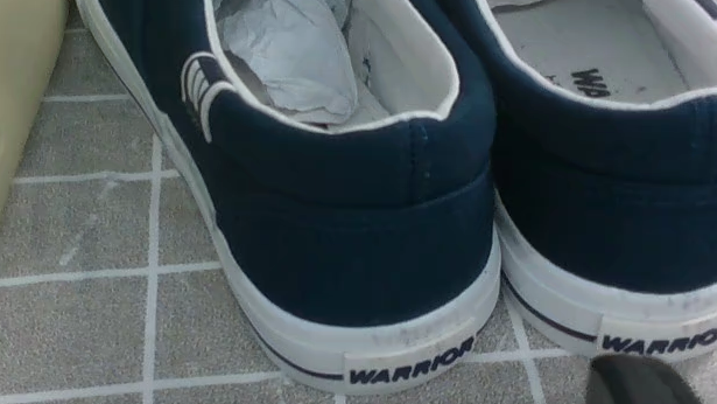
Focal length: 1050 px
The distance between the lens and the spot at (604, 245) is 25.2cm.
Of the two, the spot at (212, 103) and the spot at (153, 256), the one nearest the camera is the spot at (212, 103).
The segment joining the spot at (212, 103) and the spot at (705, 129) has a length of 11.0cm.
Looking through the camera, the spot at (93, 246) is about 30.6cm away.
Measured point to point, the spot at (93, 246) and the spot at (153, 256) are 1.9cm apart.
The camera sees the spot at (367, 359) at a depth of 25.7cm.
